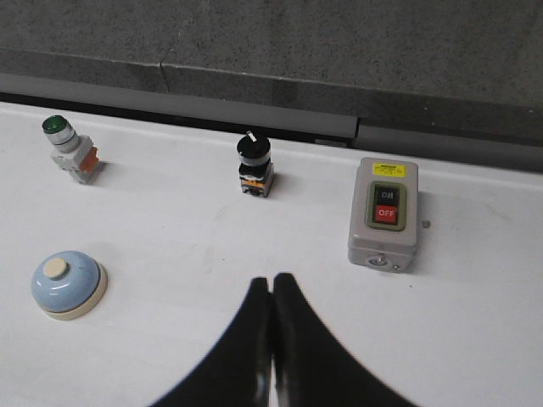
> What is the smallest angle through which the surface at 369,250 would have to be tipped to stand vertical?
4°
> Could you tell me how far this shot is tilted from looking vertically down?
36°
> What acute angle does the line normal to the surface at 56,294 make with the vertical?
39°
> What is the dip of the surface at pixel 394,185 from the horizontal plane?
5°
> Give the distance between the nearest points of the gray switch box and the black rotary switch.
0.087 metres
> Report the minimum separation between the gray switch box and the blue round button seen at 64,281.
0.233 metres
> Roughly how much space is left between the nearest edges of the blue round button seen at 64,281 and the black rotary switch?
0.160 metres
